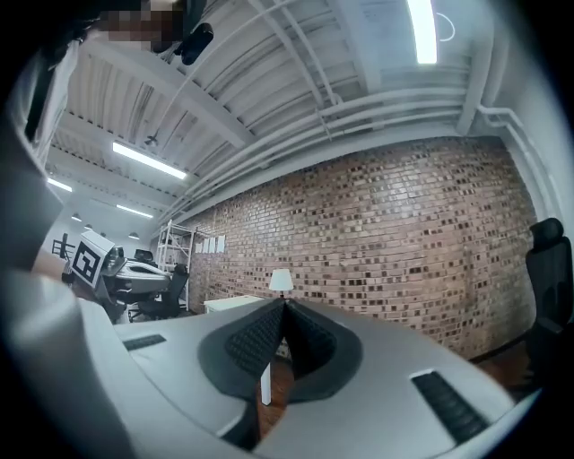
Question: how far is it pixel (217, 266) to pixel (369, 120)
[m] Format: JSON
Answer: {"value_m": 2.88}

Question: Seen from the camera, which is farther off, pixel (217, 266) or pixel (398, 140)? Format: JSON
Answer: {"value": "pixel (217, 266)"}

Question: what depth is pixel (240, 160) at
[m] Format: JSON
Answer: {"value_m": 1.89}

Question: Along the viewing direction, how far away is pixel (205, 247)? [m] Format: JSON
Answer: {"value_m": 2.31}

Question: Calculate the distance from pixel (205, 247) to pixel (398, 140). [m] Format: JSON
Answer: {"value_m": 3.27}

